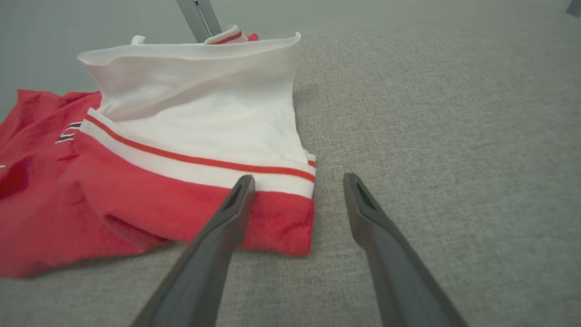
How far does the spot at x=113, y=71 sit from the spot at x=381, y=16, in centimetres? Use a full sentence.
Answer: The spot at x=381, y=16 and the spot at x=113, y=71 are 27.6 centimetres apart.
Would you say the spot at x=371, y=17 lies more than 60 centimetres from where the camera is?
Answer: no
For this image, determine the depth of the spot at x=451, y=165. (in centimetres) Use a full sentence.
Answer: The spot at x=451, y=165 appears at a camera distance of 11.5 centimetres.
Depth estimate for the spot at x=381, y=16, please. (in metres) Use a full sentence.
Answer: The distance from the camera to the spot at x=381, y=16 is 0.260 metres.
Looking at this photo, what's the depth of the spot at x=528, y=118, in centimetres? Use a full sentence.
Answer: Looking through the camera, the spot at x=528, y=118 is about 12.5 centimetres away.
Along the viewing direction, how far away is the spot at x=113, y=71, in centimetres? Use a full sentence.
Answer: The spot at x=113, y=71 is at a depth of 12.8 centimetres.
